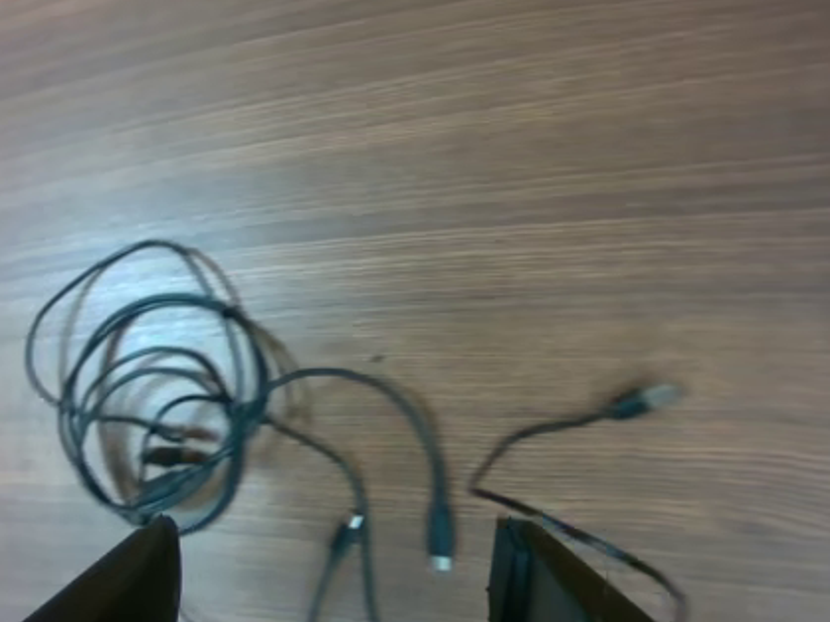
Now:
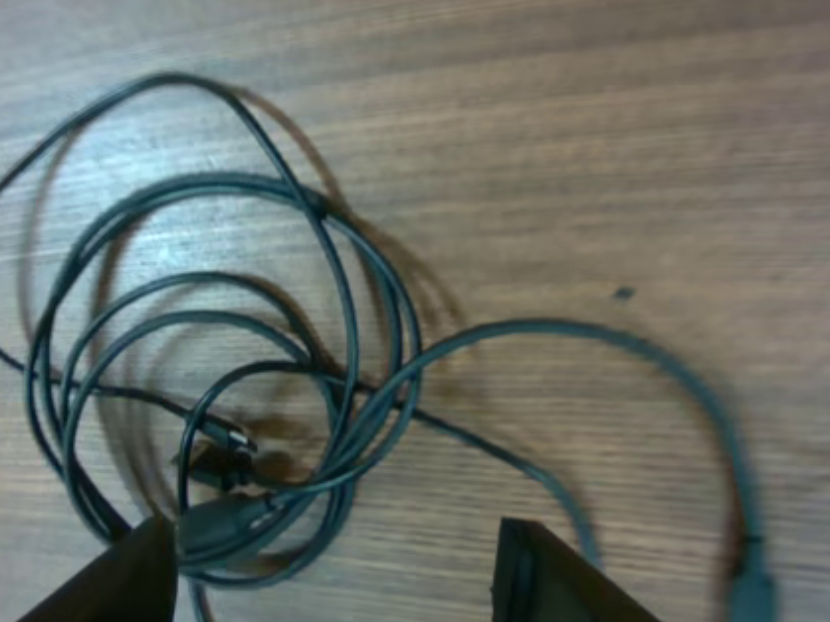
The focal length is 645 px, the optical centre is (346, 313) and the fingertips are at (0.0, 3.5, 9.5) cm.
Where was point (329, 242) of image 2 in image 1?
[229, 330]
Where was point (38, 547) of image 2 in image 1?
[55, 521]
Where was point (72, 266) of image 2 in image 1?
[91, 343]
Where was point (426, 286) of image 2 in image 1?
[281, 355]
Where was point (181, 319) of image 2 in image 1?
[150, 372]
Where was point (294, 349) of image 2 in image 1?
[211, 390]
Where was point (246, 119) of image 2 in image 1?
[190, 266]
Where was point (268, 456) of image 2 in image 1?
[193, 453]
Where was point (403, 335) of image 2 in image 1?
[263, 379]
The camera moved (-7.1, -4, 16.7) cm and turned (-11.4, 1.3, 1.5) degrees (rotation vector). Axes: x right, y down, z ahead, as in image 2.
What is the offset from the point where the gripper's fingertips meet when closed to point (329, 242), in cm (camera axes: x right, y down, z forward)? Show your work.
Same point in image 1: (229, 330)
Lens distortion: small
Without the rotation = (229, 330) rotated by (11.4, -1.3, -1.5) degrees = (211, 204)
Parallax in x = 211 − 329 = -118 px
Pixels from centre = 211 − 346 = -135 px
Depth = (focal length × move right − pixels from centre × move ahead) / parallax = (645 × (-7.1) − (-135) × 16.7) / (-118) = (-4579.5 − (-2254.5)) / (-118) = -2325 / (-118) = 19.7 cm
Right of the camera = (x − centre x) × depth / focal length = (329 − 346) × 19.7 / 645 = -0.5 cm
Down from the camera = (y − centre y) × depth / focal length = (242 − 313) × 19.7 / 645 = -2.2 cm
From the fingertips = (right, down, depth) − fingertips = (-0.5, -2.2, 19.7) − (0.0, 3.5, 9.5) = (-0.5, -5.7, 10.2) cm
Would the fingertips close on that exact spot? no
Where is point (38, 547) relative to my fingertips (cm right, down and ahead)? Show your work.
Same point in image 1: (55, 521)
Lens distortion: small
Without the rotation = (55, 521) rotated by (11.4, -1.3, -1.5) degrees = (54, 395)
Parallax in y = 395 − 547 = -152 px
Pixels from centre = 395 − 313 = 82 px
Depth = (focal length × move down − pixels from centre × move ahead) / parallax = (645 × (-4) − 82 × 16.7) / (-152) = (-2580 − 1369.4) / (-152) = -3949.4 / (-152) = 26.0 cm
Right of the camera = (x − centre x) × depth / focal length = (38 − 346) × 26.0 / 645 = -12.4 cm
Down from the camera = (y − centre y) × depth / focal length = (547 − 313) × 26.0 / 645 = 9.4 cm
From the fingertips = (right, down, depth) − fingertips = (-12.4, 9.4, 26.0) − (0.0, 3.5, 9.5) = (-12.4, 5.9, 16.5) cm
Would the fingertips close on that exact spot? no
